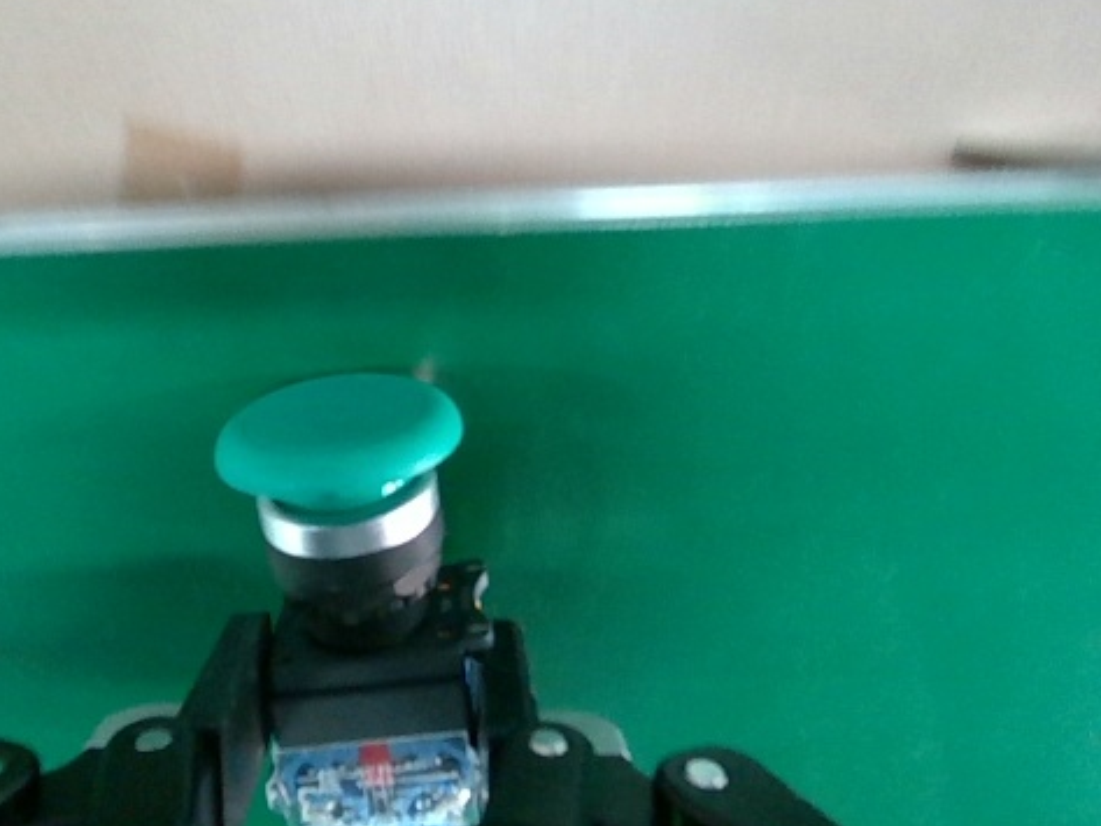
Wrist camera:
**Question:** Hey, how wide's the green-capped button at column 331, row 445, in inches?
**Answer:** Approximately 1.6 inches.

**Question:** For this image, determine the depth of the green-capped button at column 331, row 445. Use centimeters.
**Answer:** 14.5 centimeters, roughly.

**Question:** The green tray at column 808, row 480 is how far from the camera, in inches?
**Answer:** Estimated at 6.7 inches.

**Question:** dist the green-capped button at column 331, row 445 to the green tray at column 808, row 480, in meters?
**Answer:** ~0.091 meters

